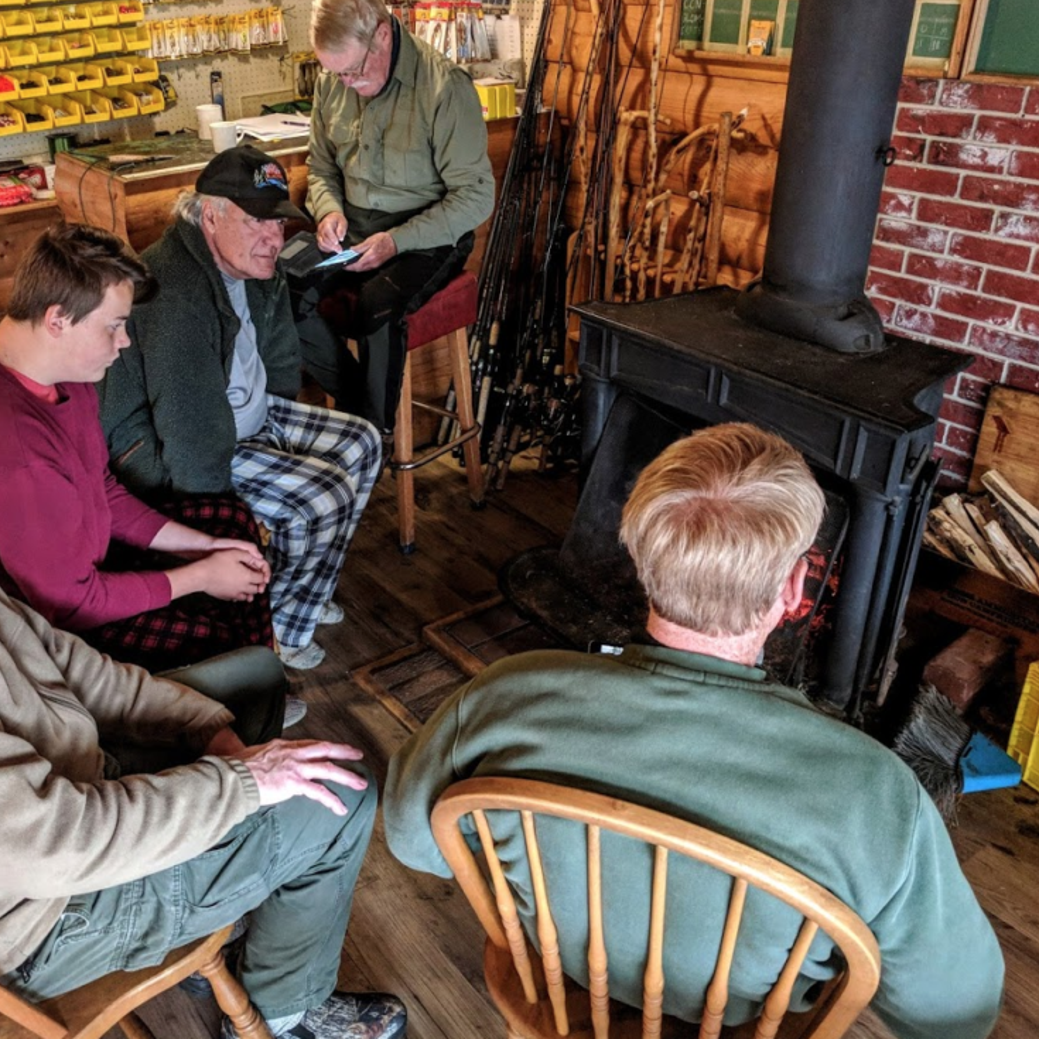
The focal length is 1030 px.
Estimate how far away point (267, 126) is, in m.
3.504
